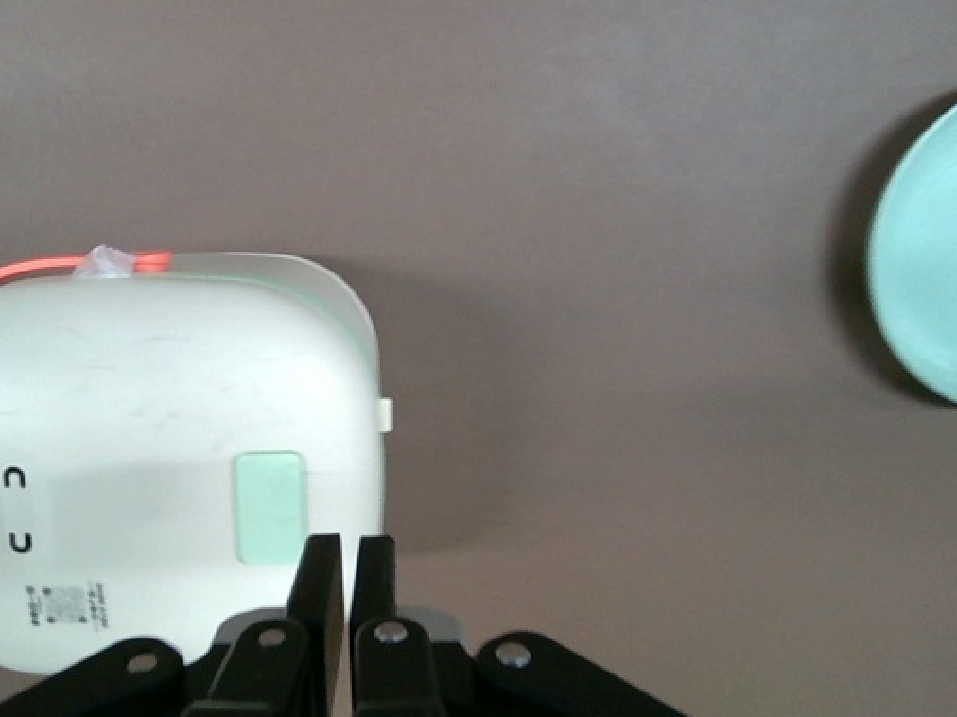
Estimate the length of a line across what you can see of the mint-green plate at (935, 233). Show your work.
Physical size ≈ 15.4 cm
Opposite edges: (933, 125), (933, 388)
Apparent size = 388 - 125 = 263 px
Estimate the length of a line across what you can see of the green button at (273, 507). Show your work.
Physical size ≈ 2.4 cm
Opposite edges: (237, 509), (303, 506)
Apparent size = sqrt((303 - 237)^2 + (509 - 506)^2) = 66 px
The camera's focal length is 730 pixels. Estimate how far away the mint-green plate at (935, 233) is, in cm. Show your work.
Distance = focal length * physical size / apparent size = 730 * 15.4 / 263 = 42.7 cm
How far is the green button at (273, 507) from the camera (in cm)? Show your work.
Distance = focal length * physical size / apparent size = 730 * 2.4 / 66 = 26.5 cm
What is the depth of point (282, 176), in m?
0.432
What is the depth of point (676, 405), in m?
0.455
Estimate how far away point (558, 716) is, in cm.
9.0
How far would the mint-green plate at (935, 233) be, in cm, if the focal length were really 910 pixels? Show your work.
Distance = focal length * physical size / apparent size = 910 * 15.4 / 263 = 53.3 cm
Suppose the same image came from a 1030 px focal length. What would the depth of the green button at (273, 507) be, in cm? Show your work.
Distance = focal length * physical size / apparent size = 1030 * 2.4 / 66 = 37.5 cm
